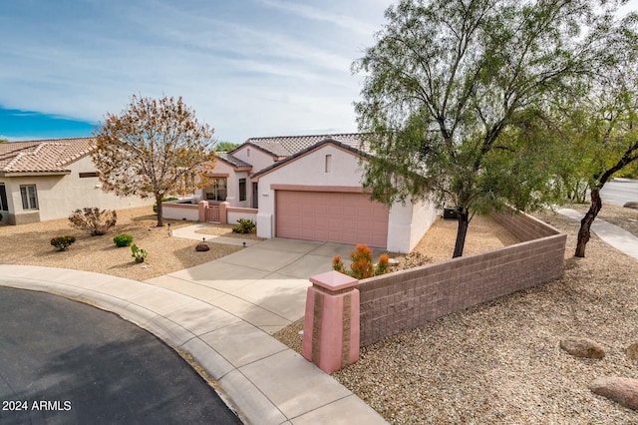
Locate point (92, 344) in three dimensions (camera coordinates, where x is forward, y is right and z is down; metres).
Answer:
(7.05, -4.68, 2.73)

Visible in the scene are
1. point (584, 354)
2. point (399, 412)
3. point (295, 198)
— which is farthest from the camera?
point (295, 198)

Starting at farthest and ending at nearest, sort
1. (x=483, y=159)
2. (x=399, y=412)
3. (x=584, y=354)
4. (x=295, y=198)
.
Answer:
1. (x=295, y=198)
2. (x=483, y=159)
3. (x=584, y=354)
4. (x=399, y=412)

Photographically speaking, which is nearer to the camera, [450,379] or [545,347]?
[450,379]

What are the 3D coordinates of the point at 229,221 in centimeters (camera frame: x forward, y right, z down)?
(1964, -514, 55)

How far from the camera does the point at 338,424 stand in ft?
15.7

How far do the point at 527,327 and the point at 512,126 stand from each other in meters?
5.34

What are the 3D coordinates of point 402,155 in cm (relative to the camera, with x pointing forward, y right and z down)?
(945, 230, -159)

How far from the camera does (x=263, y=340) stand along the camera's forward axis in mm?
7012

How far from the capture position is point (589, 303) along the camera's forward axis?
8.82 m

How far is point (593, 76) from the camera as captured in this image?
28.5ft

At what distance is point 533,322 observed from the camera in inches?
306

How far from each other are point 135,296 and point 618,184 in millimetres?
72768

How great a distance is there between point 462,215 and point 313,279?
636 centimetres

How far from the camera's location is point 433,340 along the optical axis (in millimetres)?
6879

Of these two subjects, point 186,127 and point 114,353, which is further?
point 186,127

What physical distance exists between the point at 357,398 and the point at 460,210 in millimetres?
6826

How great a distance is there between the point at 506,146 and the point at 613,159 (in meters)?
4.84

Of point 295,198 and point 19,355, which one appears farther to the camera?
point 295,198

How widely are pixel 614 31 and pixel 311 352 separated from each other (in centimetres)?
1049

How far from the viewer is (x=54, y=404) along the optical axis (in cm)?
535

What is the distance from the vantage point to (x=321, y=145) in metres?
14.9

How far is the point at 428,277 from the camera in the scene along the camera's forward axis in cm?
734
